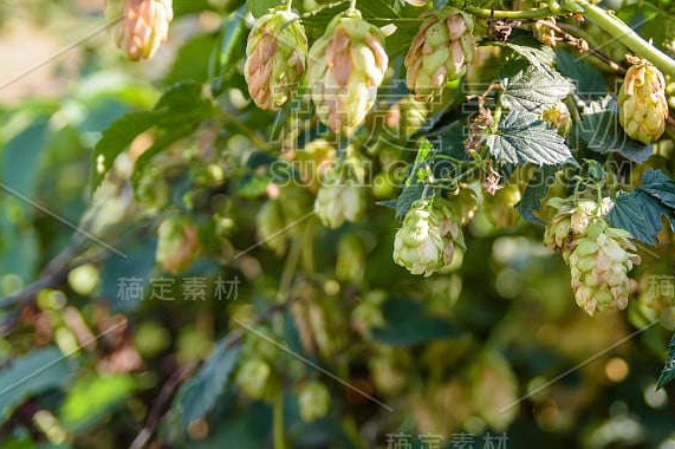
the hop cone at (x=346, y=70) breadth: 2.2 cm
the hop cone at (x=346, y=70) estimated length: 3.6 cm
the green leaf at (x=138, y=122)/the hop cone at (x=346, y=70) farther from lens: the green leaf
